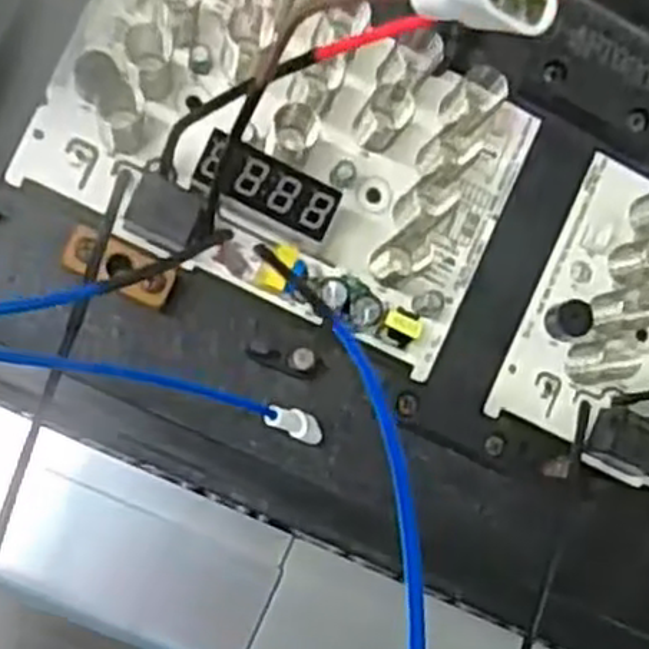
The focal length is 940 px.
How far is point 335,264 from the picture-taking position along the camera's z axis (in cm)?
29.2

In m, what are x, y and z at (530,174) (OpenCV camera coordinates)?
(0.065, -0.046, 0.307)

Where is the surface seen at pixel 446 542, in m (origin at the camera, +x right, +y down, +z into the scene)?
(0.038, 0.068, 0.288)

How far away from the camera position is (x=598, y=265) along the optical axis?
12.07 inches

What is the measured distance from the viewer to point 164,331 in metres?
0.280

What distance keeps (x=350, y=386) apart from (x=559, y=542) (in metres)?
0.086

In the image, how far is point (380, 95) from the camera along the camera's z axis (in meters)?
0.296

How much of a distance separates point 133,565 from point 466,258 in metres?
0.285

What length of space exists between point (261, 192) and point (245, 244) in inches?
0.81

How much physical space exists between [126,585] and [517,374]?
283 mm

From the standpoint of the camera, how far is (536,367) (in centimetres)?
30.0

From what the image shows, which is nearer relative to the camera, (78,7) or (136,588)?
(78,7)

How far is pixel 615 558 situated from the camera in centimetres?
30.0

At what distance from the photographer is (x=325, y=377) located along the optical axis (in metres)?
0.286

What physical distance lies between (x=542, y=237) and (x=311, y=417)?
9.5 cm

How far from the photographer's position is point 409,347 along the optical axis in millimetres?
292

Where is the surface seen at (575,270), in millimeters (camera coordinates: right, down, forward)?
(80, -16, 307)

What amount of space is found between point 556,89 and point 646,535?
14.3 centimetres

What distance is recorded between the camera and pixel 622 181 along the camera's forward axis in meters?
0.312

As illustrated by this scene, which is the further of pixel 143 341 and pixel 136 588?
pixel 136 588
